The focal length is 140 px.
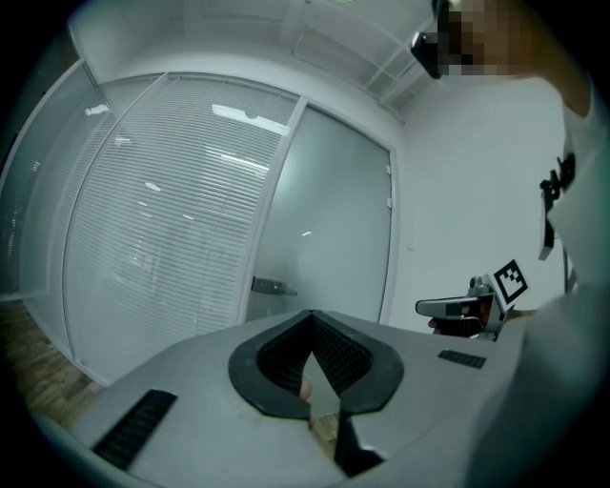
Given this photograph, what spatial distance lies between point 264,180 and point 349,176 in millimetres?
553

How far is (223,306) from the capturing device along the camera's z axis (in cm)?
54.7

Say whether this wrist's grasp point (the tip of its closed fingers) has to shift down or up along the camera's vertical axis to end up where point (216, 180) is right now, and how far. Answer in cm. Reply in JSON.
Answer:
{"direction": "up", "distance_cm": 33.8}

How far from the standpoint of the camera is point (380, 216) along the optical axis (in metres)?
0.941

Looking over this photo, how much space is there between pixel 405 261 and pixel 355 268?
17.88 inches

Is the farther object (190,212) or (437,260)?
(437,260)

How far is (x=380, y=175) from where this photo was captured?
3.268ft

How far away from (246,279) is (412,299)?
1.074 metres

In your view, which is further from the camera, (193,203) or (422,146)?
(422,146)

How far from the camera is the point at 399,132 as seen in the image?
3.951 feet

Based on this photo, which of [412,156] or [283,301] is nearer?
[283,301]

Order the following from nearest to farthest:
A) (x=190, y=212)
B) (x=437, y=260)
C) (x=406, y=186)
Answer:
(x=190, y=212)
(x=437, y=260)
(x=406, y=186)

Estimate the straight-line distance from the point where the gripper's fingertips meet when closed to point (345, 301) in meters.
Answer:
0.765

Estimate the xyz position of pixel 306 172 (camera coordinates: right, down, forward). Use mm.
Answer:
(3, -395, 771)

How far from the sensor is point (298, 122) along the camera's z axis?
0.785 m

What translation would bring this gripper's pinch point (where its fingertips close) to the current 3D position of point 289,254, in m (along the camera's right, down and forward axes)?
(-0.089, 0.004, 0.586)

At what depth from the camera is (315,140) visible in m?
0.818

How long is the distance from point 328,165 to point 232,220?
0.650m

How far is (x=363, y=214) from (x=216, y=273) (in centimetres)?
88.0

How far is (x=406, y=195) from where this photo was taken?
1.030 metres

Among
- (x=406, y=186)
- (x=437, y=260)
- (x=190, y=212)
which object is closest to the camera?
(x=190, y=212)

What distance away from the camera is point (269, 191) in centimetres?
65.0

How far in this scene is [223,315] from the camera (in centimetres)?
54.3

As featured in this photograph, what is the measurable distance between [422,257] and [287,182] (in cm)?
104.2

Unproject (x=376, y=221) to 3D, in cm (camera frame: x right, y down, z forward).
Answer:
(48.7, -14.2, 92.2)

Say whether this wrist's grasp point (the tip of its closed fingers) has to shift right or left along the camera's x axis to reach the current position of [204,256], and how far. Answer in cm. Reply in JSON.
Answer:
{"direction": "left", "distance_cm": 43.7}

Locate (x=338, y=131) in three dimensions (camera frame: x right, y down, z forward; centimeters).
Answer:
(24.5, -83.0, 90.1)
